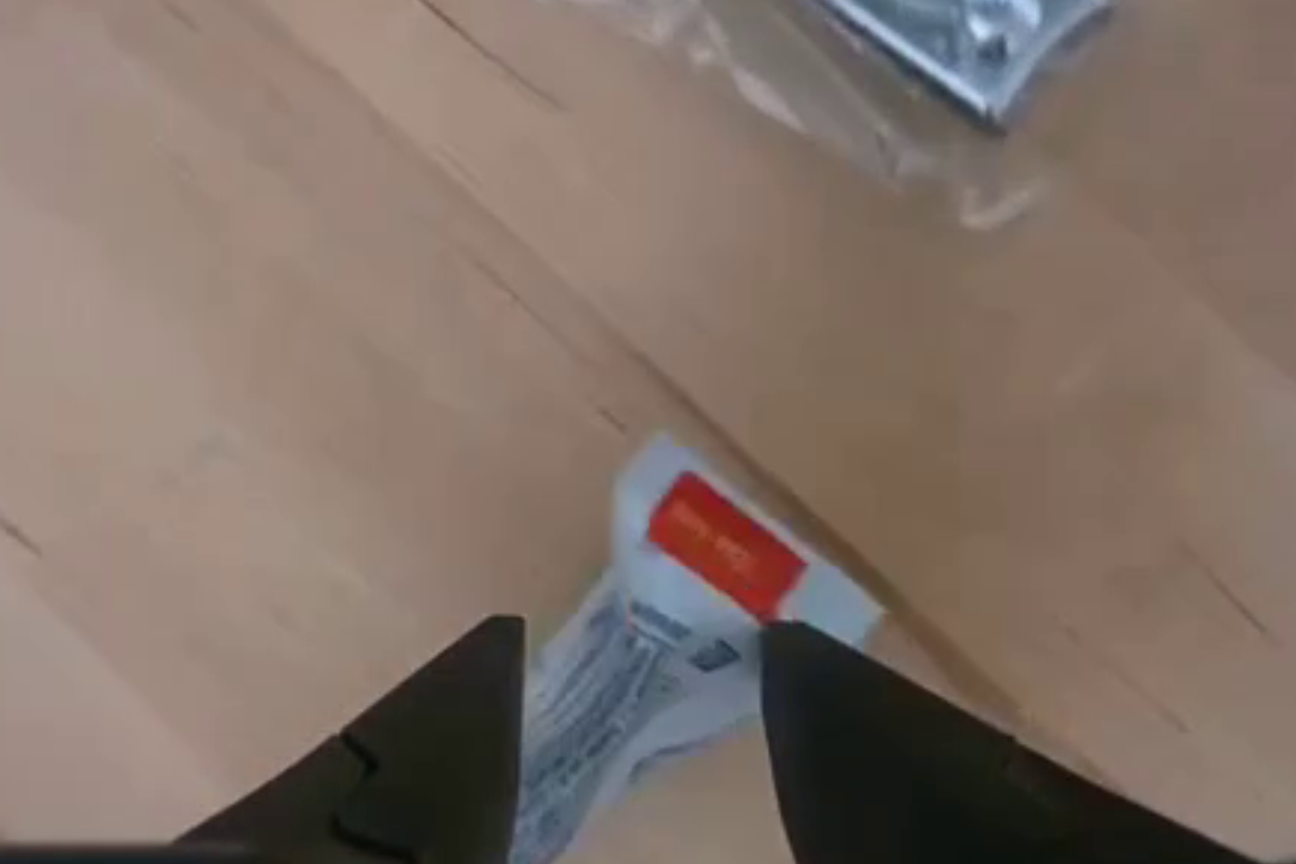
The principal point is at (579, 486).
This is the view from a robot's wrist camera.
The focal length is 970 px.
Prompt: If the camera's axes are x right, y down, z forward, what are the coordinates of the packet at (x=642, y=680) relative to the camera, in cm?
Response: 0.8, 2.2, 11.1

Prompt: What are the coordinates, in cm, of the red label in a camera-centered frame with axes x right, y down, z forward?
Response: 1.7, 0.7, 11.3

